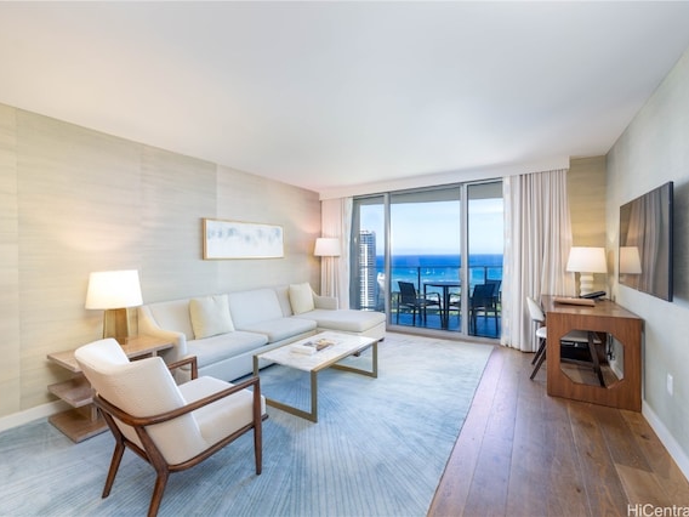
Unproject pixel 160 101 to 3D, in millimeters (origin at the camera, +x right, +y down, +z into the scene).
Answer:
(-1412, -1204, 2394)

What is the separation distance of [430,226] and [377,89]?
322 centimetres

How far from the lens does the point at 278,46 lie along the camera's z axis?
1.80 meters

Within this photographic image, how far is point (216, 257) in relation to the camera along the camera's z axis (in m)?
4.03

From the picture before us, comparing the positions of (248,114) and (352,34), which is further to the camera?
(248,114)

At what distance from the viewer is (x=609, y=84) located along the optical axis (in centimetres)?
229

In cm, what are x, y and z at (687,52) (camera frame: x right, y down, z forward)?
(203, -122, 192)

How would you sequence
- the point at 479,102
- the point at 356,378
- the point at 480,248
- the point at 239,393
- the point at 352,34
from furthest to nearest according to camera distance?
the point at 480,248 → the point at 356,378 → the point at 479,102 → the point at 239,393 → the point at 352,34

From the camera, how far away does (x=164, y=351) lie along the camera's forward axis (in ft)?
9.62

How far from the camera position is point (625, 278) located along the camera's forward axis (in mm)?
2920

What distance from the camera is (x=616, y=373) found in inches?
133

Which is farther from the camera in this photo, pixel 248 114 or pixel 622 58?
pixel 248 114

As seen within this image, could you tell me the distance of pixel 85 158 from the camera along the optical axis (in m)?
2.85

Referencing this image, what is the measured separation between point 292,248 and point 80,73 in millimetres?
3609

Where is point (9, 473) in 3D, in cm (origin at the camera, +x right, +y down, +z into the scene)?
(-205, 131, 189)

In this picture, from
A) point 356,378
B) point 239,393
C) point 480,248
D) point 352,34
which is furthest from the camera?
point 480,248

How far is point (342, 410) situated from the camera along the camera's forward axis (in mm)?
2643

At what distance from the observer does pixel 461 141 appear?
11.1ft

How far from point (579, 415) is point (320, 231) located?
454cm

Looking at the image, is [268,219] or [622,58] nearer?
[622,58]

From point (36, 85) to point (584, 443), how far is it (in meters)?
4.50

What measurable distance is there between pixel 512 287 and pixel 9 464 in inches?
202

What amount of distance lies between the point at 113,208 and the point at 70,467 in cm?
217
